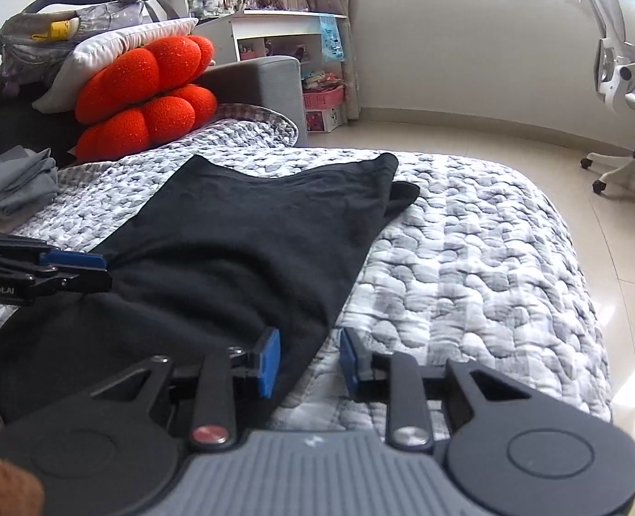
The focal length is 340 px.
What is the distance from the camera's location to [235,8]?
153.5cm

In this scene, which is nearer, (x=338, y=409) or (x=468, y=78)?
(x=338, y=409)

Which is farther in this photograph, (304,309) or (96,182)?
(96,182)

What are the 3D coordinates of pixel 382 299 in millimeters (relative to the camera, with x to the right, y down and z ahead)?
(37, 23, 192)

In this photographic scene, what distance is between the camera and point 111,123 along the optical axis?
60.8cm

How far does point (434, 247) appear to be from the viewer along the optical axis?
231 millimetres

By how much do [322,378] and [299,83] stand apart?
89.5 centimetres

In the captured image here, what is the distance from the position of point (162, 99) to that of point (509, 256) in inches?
29.27

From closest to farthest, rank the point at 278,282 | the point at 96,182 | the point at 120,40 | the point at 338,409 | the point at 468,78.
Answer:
the point at 338,409 → the point at 278,282 → the point at 96,182 → the point at 120,40 → the point at 468,78

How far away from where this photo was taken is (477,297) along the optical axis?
0.184 meters

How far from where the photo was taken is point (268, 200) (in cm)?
27.5

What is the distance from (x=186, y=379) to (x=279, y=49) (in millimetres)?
2150

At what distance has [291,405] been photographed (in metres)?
0.143

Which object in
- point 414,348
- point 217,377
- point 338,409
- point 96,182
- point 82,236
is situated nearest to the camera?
point 217,377

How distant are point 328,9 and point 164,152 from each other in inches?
75.84

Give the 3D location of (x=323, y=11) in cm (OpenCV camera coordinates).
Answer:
(4.4, -158.4, 179.0)

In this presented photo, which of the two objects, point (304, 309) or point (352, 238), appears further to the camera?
point (352, 238)

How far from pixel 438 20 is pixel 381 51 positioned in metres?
0.445

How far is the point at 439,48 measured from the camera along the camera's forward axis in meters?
1.726

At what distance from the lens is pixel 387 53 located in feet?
6.241

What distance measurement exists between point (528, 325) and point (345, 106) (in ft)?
7.265

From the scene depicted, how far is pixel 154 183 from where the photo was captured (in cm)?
41.9

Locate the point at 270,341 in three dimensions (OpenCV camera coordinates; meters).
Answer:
(-0.017, 0.031, 0.124)
